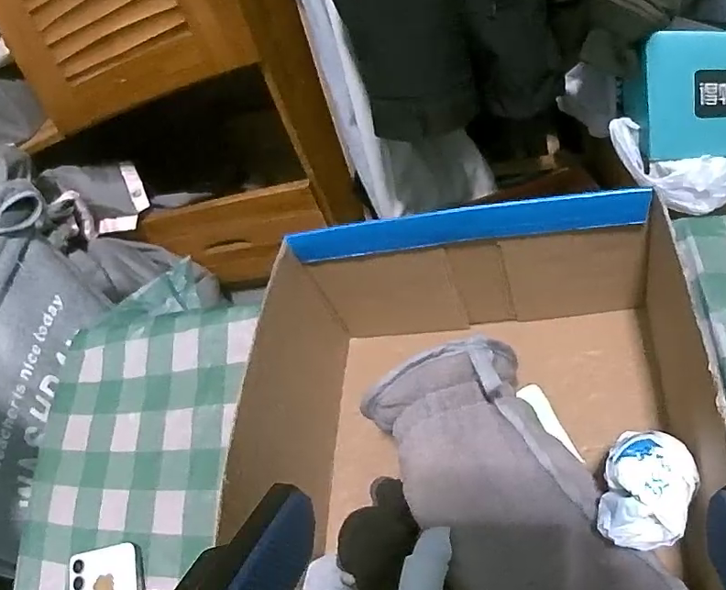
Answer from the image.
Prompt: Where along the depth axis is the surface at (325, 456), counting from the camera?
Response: 35.7 centimeters.

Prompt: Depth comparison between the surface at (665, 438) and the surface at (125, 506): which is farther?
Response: The surface at (125, 506).

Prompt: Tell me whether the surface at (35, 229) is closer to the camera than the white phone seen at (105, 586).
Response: No.

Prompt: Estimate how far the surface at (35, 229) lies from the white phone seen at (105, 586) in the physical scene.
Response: 36.4 centimeters.

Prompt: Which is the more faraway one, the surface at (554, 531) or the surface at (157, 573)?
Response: The surface at (157, 573).

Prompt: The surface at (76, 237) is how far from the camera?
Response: 87.4 centimeters.

